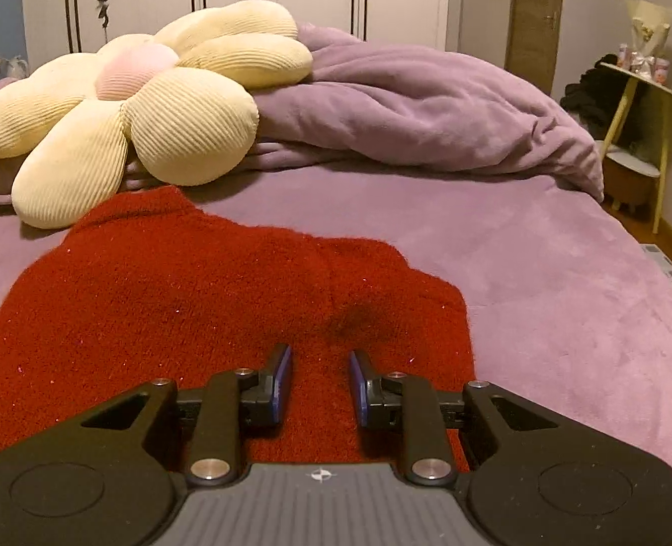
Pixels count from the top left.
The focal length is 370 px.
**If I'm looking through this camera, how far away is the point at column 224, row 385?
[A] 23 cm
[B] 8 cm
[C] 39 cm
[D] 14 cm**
B

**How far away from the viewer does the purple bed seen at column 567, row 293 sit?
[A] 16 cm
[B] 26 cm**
B

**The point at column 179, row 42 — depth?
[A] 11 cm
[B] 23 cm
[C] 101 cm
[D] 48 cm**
D

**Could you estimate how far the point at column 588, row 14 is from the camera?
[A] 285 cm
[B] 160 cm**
B

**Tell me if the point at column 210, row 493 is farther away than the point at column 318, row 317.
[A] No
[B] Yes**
A

